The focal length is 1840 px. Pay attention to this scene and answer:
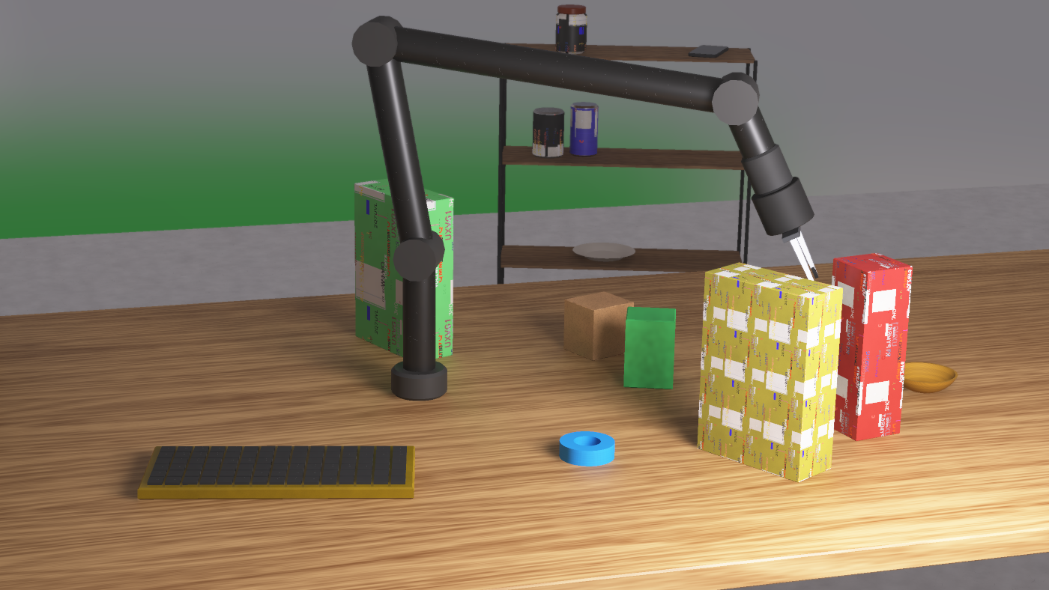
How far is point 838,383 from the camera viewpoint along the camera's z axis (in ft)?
7.33

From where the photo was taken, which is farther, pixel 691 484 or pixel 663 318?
pixel 663 318

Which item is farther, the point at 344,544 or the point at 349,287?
the point at 349,287

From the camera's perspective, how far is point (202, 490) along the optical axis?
2004 millimetres

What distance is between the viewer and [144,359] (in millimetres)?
2471

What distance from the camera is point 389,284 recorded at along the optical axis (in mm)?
2493

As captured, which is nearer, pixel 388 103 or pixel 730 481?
pixel 730 481

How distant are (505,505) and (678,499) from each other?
193 mm

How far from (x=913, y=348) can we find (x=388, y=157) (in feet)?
2.68

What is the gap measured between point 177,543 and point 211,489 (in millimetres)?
120

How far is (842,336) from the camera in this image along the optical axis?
2215 millimetres

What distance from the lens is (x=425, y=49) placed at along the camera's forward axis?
2.21 meters

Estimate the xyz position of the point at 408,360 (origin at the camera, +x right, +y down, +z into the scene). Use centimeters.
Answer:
(-14.7, 8.3, 233.0)

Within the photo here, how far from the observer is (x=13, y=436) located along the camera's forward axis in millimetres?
2186

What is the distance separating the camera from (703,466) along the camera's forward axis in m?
2.13

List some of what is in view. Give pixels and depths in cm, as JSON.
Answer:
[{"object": "keyboard", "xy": [279, 472], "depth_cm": 204.2}, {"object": "box", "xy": [871, 344], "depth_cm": 218.6}]

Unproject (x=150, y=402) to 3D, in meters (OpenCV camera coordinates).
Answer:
(-0.471, 0.135, 2.308)

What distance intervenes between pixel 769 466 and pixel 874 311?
23.1cm
